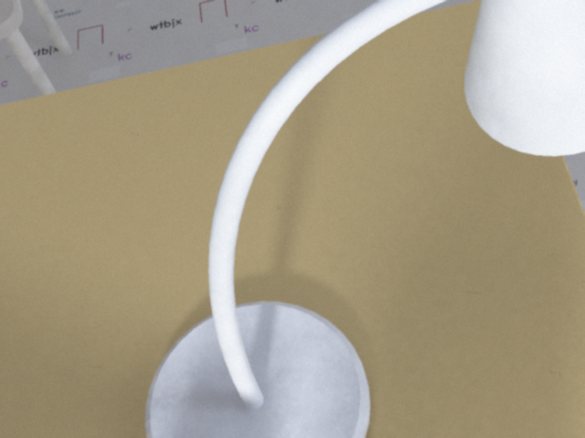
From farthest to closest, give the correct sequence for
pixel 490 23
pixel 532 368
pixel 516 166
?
pixel 516 166, pixel 532 368, pixel 490 23

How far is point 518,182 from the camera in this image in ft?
2.186

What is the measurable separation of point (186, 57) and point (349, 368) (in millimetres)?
1549

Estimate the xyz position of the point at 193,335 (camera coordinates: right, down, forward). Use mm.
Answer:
(-69, 81, 625)

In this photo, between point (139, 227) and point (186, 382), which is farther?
point (139, 227)

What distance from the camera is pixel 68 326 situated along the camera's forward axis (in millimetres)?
667

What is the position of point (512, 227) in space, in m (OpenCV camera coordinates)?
(0.157, 0.006, 0.648)

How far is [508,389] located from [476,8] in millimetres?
340

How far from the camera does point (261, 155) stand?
1.308 ft

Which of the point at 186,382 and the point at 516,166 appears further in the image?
the point at 516,166

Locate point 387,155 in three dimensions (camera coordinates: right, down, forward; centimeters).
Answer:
(7.3, -4.9, 70.0)

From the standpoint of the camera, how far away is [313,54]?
0.375m

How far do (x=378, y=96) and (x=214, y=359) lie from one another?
0.259 meters

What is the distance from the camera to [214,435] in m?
0.584

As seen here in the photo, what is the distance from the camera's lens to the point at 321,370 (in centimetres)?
59.5

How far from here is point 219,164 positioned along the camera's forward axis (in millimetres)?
723

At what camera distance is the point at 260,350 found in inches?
24.02

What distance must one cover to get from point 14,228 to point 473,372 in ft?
1.237

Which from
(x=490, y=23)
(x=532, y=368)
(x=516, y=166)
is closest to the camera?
(x=490, y=23)

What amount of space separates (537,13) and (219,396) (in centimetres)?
32.8

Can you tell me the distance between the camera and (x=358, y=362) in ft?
1.958

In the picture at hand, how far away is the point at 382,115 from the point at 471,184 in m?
0.097
